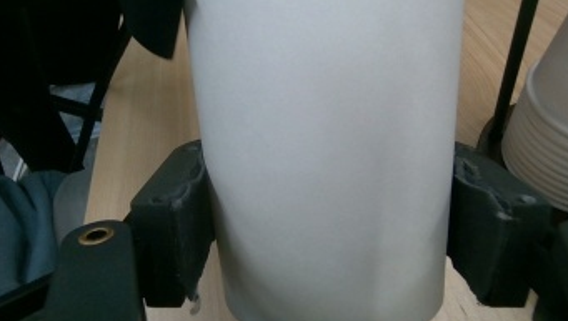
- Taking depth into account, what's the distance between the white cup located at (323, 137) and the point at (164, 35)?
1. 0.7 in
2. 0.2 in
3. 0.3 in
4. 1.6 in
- 4. 1.6 in
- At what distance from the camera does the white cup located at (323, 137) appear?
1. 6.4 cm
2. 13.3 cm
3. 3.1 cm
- 1. 6.4 cm
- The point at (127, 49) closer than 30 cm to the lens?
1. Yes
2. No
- 2. No
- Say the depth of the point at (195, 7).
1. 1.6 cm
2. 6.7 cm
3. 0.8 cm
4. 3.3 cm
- 2. 6.7 cm
